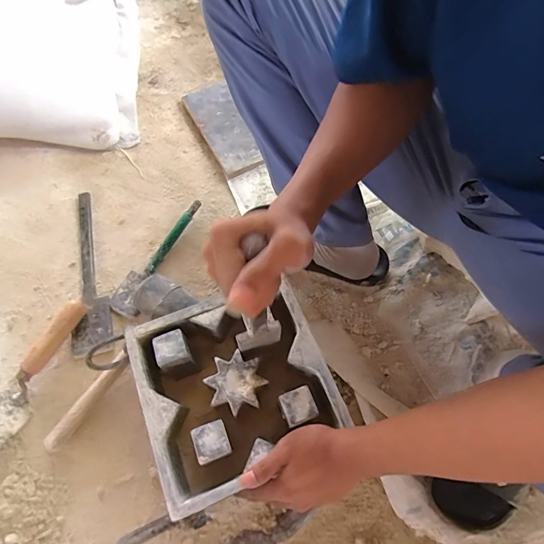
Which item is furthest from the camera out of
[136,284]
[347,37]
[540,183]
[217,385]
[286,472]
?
[136,284]

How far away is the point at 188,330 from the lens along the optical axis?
54.5 cm

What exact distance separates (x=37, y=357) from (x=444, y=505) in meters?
0.623

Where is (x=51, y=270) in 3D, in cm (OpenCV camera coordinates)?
(-39.2, -0.3, 65.6)

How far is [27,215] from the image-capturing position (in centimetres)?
70.5

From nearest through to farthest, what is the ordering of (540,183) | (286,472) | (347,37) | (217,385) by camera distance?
(540,183)
(347,37)
(286,472)
(217,385)

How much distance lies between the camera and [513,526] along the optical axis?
1.642 ft

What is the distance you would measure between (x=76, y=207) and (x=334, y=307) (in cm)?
52.3

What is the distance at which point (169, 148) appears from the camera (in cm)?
78.8

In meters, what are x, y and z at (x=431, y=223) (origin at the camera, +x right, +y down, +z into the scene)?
(0.216, -0.066, 0.499)

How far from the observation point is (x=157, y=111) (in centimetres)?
83.5

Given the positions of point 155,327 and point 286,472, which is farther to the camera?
point 155,327

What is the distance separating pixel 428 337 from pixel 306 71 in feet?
1.485

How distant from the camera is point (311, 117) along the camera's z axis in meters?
0.500

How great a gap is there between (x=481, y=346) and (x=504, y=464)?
15.38 inches

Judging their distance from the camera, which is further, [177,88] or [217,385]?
[177,88]

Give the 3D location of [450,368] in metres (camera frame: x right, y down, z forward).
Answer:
(0.290, 0.156, 0.599)

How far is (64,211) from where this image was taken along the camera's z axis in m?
0.720

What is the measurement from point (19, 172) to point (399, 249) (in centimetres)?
76.6

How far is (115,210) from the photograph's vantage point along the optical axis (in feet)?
2.342

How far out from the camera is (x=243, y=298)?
0.259m

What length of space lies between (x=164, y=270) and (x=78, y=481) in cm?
34.0
